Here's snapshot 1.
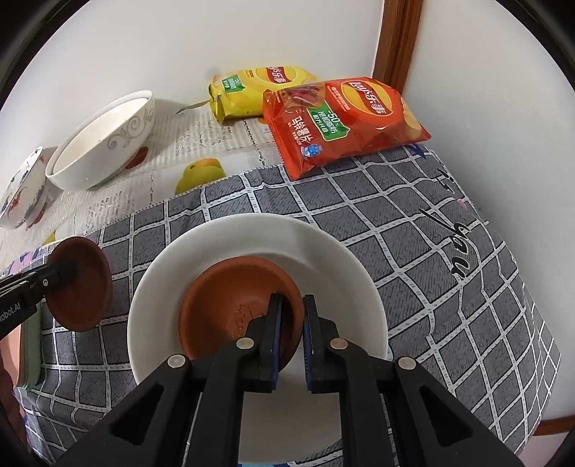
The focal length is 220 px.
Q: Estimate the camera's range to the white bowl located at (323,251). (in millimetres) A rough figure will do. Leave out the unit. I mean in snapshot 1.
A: 112
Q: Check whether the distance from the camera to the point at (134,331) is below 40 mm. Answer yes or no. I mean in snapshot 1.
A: no
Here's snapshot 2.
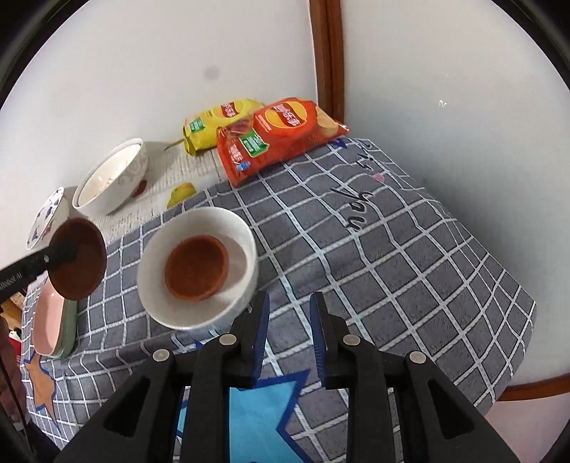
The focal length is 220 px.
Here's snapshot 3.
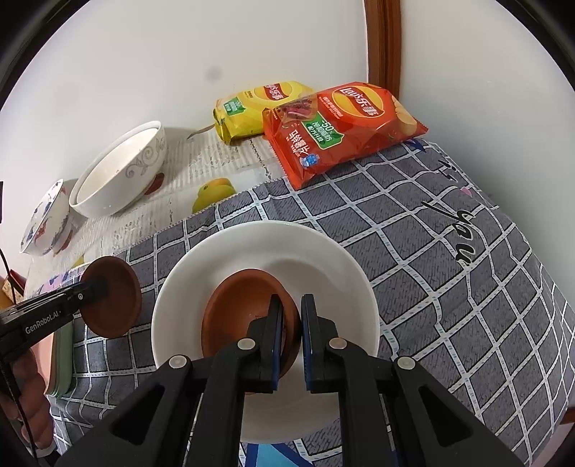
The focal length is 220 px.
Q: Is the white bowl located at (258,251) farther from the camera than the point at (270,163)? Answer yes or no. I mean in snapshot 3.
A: no
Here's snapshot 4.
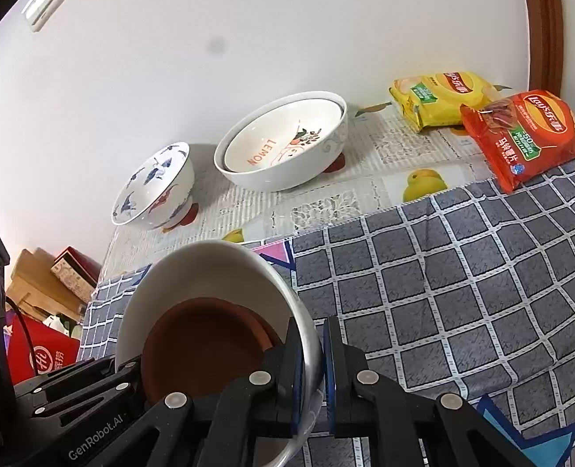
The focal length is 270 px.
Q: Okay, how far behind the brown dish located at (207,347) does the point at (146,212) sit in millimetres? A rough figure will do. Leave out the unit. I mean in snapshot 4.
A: 234
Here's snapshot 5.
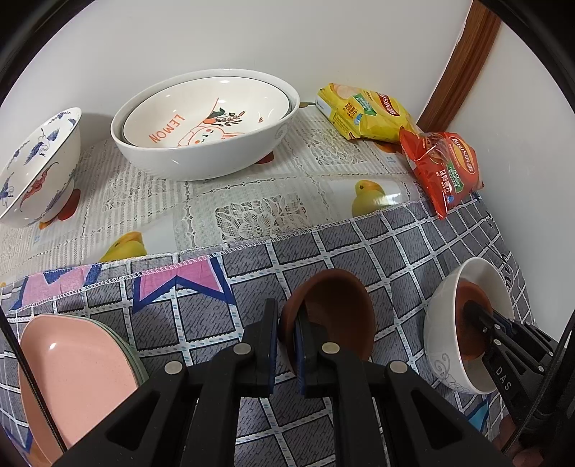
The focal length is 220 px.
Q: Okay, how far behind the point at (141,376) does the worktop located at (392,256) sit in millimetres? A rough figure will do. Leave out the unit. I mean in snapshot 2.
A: 166
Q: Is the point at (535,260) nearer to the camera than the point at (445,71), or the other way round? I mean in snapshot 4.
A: point at (535,260)
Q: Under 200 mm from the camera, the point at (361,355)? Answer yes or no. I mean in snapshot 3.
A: yes
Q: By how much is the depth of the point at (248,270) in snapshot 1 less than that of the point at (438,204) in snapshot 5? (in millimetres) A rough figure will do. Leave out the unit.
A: 99
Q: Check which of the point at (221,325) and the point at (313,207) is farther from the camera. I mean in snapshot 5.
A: point at (313,207)
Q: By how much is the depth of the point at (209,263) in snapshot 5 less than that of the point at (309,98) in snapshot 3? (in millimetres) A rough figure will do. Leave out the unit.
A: 52
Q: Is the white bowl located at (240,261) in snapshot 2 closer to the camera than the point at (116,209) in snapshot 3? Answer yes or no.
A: yes
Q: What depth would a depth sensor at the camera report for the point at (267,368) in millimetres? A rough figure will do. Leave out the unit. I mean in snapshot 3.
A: 67
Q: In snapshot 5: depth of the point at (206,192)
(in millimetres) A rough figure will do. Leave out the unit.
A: 192
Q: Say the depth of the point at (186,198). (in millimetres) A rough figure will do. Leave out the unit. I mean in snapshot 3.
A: 235
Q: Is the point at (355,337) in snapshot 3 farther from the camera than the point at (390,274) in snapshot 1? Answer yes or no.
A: no
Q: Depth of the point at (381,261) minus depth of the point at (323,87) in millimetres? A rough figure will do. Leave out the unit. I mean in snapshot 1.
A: -31
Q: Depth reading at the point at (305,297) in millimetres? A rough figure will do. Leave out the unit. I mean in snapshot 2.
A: 204
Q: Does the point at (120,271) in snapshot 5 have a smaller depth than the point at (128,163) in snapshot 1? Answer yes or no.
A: yes
